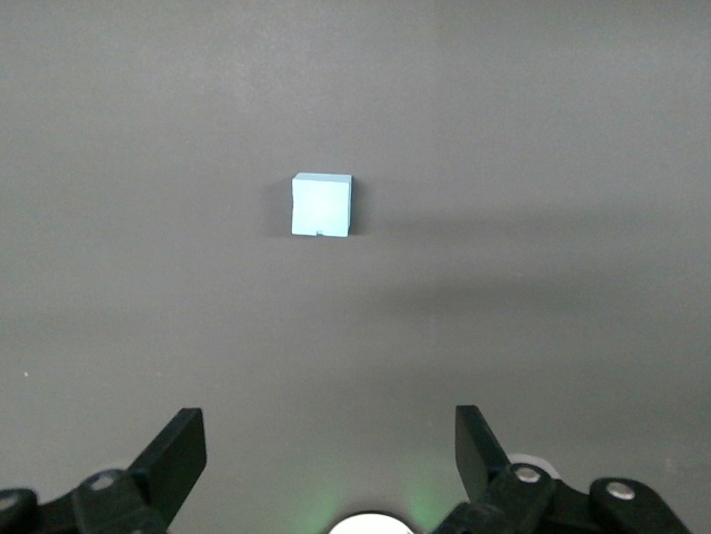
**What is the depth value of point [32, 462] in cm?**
The depth of point [32, 462] is 65.9 cm.

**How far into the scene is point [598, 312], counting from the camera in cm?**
The picture puts point [598, 312] at a depth of 56.3 cm.

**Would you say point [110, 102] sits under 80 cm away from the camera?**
yes

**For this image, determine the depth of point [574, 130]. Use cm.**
By my estimate, point [574, 130] is 49.1 cm from the camera.

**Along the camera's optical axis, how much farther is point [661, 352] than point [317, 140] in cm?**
Seen from the camera, point [661, 352] lies further off than point [317, 140] by about 8.0 cm.

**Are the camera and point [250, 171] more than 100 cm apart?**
no

